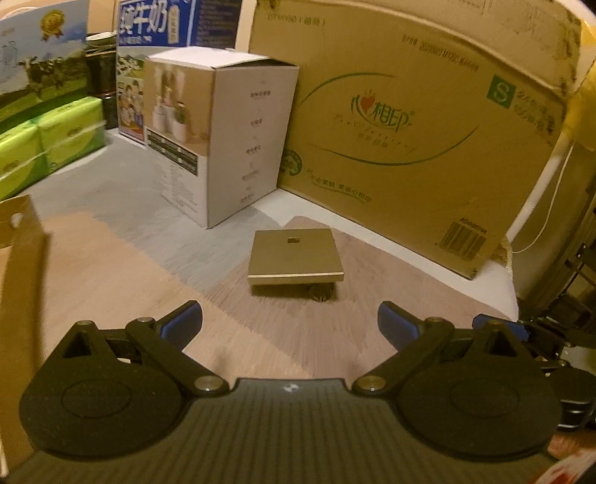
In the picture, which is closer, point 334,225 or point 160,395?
point 160,395

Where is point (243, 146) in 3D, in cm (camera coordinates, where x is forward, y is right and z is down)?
(28.9, -5.1, -9.8)

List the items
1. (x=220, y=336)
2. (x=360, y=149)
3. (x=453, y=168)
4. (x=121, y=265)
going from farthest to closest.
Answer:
(x=360, y=149) → (x=453, y=168) → (x=121, y=265) → (x=220, y=336)

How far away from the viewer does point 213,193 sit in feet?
0.950

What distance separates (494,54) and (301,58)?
8.92 inches

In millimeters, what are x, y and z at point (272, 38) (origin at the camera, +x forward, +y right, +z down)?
(289, -24, -251)

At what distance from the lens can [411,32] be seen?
0.212 m

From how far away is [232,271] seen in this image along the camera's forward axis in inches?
10.93

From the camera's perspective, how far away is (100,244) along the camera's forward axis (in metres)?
0.262

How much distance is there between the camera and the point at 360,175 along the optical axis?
1.105 feet

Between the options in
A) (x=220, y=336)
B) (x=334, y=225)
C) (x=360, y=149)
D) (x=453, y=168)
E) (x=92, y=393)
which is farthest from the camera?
(x=334, y=225)

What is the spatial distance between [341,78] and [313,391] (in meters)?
0.316

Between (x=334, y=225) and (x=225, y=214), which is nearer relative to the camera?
(x=225, y=214)

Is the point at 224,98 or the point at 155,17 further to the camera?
the point at 155,17

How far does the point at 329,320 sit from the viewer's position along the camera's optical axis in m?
0.255

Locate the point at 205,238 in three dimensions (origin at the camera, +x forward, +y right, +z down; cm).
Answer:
(30.4, -9.6, 0.3)

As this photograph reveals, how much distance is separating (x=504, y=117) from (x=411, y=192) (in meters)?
0.150

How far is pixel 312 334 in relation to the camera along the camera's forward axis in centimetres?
24.1

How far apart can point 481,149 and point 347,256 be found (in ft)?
0.670

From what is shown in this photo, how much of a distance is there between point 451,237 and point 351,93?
0.717 feet

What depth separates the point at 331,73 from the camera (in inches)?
11.11

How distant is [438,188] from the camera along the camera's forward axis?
0.294 m

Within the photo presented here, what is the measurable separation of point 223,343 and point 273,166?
238mm
